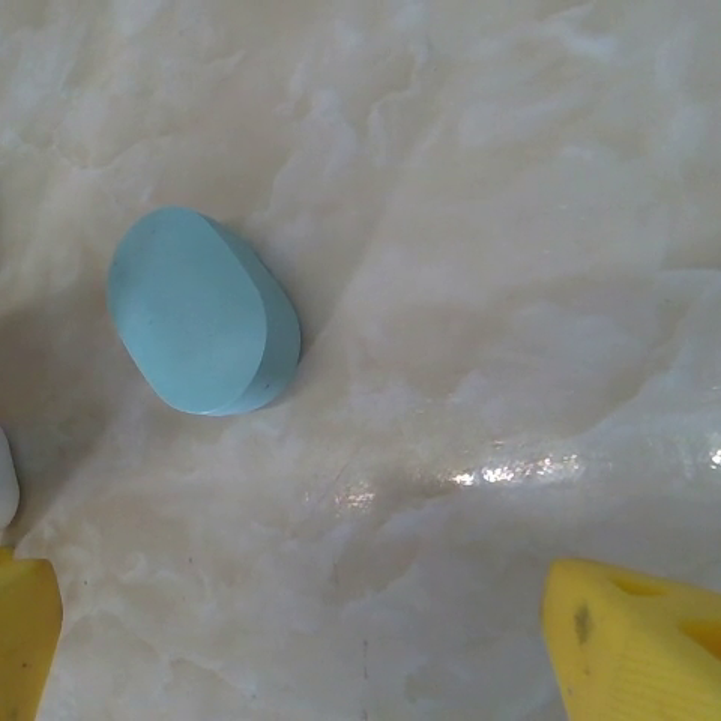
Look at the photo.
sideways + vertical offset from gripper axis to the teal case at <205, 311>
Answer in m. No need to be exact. Go 0.02 m left and 0.02 m up.
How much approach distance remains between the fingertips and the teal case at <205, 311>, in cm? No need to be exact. Approximately 7 cm.
